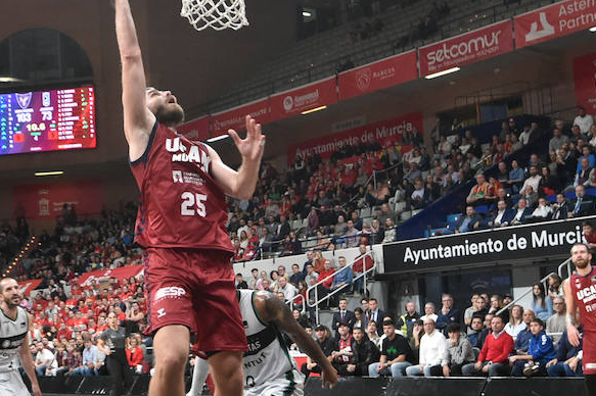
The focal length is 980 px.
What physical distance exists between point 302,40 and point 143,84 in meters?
30.5

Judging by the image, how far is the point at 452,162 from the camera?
79.3 ft

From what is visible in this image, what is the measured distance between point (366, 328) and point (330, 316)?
2.21 metres

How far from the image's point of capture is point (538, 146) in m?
22.9

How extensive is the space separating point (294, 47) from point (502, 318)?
66.5 feet

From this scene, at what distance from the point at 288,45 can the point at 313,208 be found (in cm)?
1115

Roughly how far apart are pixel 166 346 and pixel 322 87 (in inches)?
966

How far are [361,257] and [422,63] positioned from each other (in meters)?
7.02

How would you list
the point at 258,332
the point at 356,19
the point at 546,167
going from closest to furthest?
1. the point at 258,332
2. the point at 546,167
3. the point at 356,19

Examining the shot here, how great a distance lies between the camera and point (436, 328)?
638 inches

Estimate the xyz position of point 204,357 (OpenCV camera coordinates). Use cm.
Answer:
(-47, 81, 492)

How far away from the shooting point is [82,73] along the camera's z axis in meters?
35.7

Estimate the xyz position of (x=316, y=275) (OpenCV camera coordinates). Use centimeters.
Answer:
(38, 168, 2127)

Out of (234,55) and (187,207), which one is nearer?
(187,207)

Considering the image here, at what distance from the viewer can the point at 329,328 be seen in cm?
1920

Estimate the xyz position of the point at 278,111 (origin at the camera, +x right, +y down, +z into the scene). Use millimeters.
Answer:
(-623, -2605, 29842)

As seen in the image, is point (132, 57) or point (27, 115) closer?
point (132, 57)

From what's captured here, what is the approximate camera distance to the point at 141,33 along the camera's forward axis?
34.4 meters

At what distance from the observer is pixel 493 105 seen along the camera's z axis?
28.0 m

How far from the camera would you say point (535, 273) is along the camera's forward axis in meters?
19.4

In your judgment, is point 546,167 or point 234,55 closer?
point 546,167

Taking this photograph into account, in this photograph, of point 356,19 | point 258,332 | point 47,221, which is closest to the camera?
point 258,332

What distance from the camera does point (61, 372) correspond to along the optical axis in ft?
72.3
